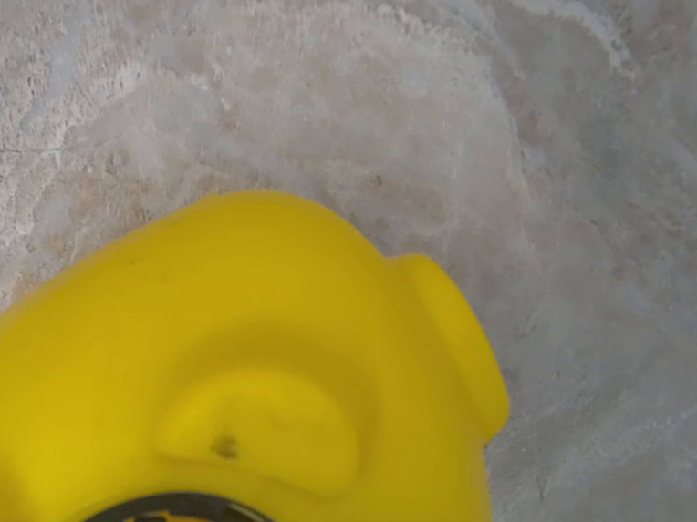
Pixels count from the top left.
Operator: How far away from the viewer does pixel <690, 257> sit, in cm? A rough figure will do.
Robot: 27 cm
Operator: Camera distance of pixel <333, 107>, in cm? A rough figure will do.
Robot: 20 cm
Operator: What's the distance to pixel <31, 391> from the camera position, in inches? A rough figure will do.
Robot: 4 in
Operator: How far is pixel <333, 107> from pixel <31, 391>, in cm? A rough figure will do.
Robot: 14 cm
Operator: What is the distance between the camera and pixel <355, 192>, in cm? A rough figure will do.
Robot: 21 cm
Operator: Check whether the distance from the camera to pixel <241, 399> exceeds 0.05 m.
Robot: yes
